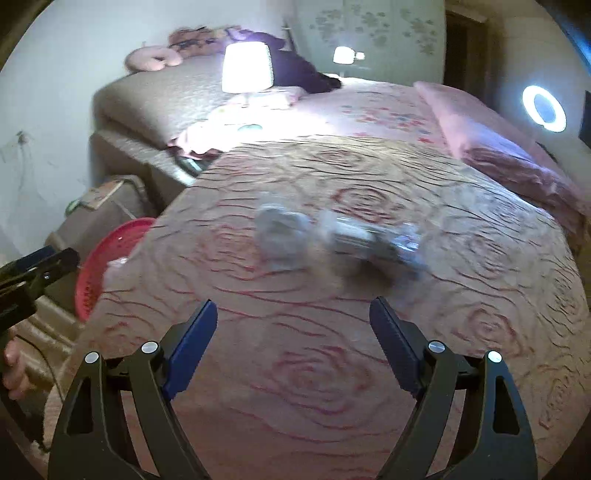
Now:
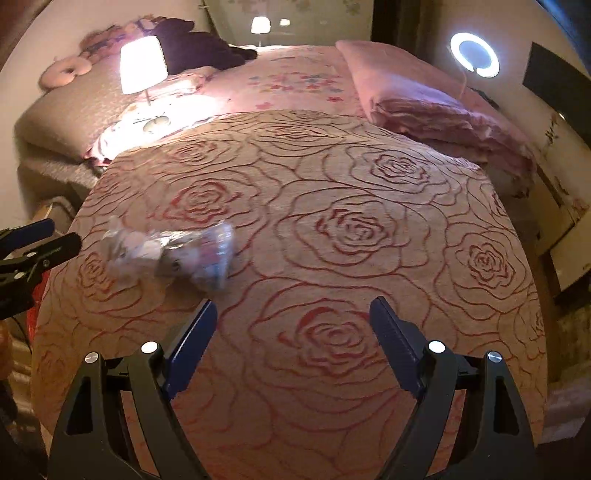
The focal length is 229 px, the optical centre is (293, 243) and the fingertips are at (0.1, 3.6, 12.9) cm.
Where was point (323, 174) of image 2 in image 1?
[460, 204]
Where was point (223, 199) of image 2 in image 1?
[386, 205]
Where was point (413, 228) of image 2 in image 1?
[522, 259]
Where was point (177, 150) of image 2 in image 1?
[319, 152]
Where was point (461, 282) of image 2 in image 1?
[552, 305]
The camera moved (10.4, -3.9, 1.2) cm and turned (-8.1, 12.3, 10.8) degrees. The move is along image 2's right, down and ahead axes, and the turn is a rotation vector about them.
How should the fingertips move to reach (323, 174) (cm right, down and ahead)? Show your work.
In image 1: (460, 204)
Lens distortion: too large to triangulate
Depth by eye ~ 23.1 cm
Right of the camera ~ 3.1 cm
Down from the camera ~ -7.3 cm
Offset = (right, down, depth) - fingertips = (3.1, -7.3, 23.1) - (0.1, 3.6, 12.9) = (3.0, -10.9, 10.2) cm
Between the fingers? no
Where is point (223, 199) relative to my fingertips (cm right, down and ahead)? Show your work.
In image 1: (386, 205)
Lens distortion: too large to triangulate
Depth by eye ~ 21.2 cm
Right of the camera ~ -6.8 cm
Down from the camera ~ -4.3 cm
Offset = (right, down, depth) - fingertips = (-6.8, -4.3, 21.2) - (0.1, 3.6, 12.9) = (-6.9, -7.9, 8.3) cm
Between the fingers? no
